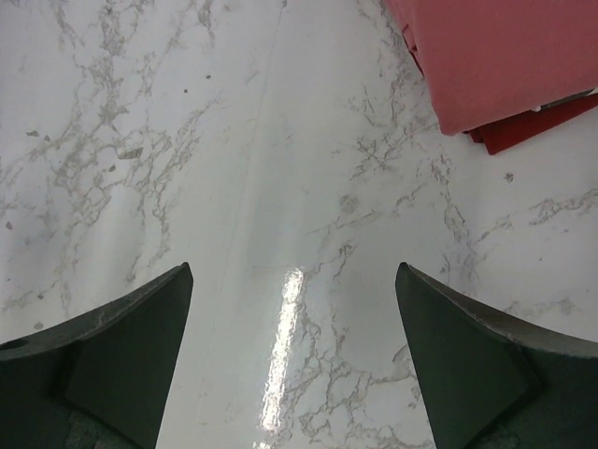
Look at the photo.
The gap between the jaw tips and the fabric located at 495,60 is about 0.135 meters.
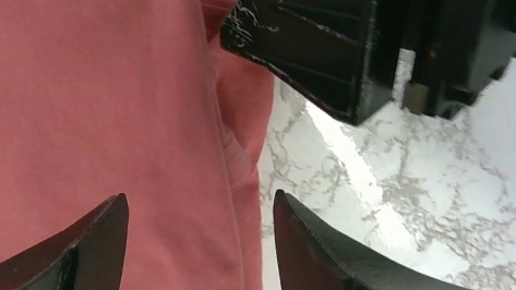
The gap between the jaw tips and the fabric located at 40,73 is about 0.096 meters.
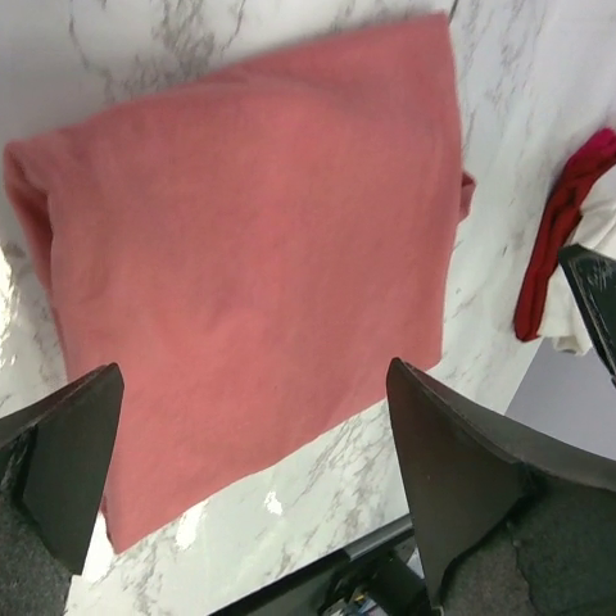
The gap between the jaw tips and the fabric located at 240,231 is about 0.095 meters.
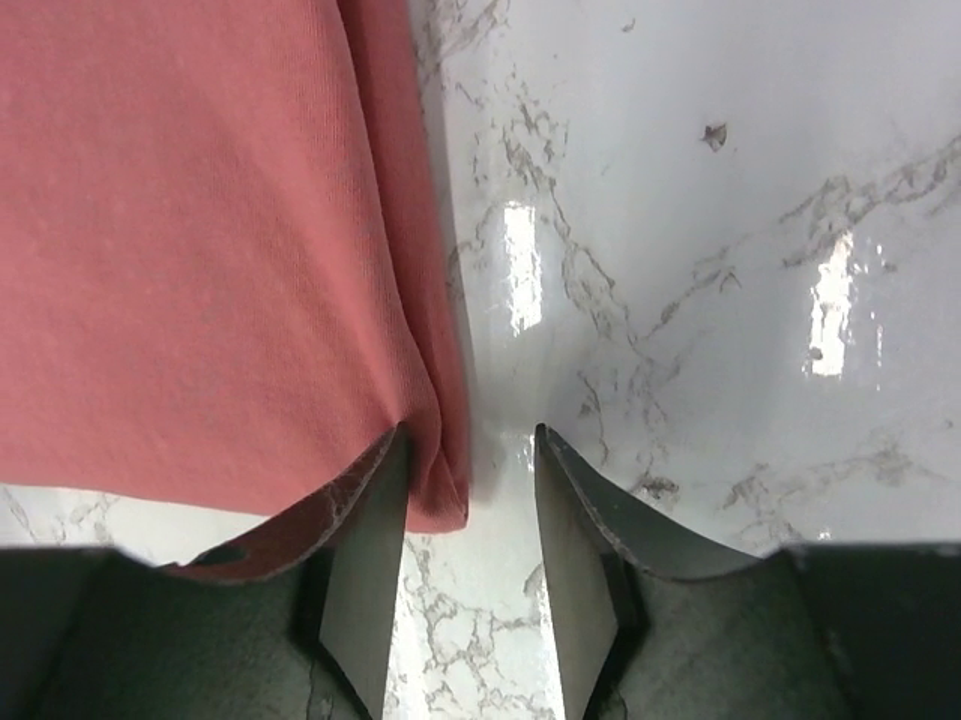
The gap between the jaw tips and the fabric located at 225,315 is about 0.079 meters.
